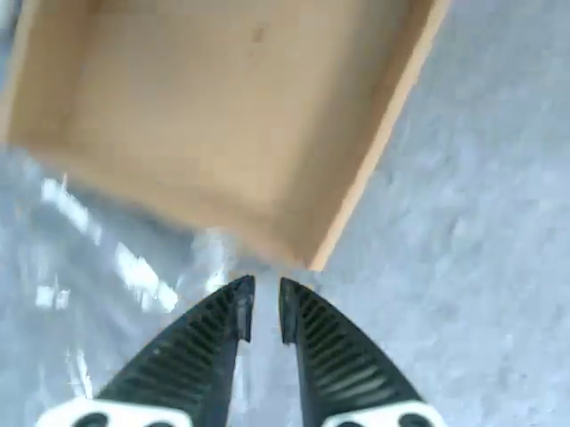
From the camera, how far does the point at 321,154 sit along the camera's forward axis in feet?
0.679

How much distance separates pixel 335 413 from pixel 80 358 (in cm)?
21.4

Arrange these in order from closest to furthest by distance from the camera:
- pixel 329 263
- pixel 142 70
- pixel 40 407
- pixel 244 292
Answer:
pixel 244 292 < pixel 142 70 < pixel 329 263 < pixel 40 407

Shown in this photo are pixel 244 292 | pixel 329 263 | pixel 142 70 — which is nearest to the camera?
pixel 244 292

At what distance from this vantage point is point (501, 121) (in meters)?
0.202

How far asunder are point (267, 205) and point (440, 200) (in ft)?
0.301

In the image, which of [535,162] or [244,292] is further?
[535,162]

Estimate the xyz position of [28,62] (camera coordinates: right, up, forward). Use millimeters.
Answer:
(-116, 66, 175)

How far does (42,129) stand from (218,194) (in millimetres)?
92

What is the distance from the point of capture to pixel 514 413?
0.248m

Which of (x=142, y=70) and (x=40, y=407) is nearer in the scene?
(x=142, y=70)

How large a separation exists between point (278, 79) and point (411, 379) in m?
0.189

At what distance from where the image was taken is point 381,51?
19.7cm

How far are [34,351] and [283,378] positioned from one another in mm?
150

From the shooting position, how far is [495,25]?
0.192 metres

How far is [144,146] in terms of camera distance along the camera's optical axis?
208 millimetres

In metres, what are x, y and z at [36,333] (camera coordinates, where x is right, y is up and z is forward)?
(-0.151, -0.070, 0.236)

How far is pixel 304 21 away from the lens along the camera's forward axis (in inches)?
7.62

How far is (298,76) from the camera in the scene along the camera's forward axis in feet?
0.654

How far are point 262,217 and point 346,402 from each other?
0.143 metres

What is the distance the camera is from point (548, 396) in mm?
244

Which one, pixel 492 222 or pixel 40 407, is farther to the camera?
pixel 40 407

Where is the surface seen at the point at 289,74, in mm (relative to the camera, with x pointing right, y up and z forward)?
(-3, 69, 199)
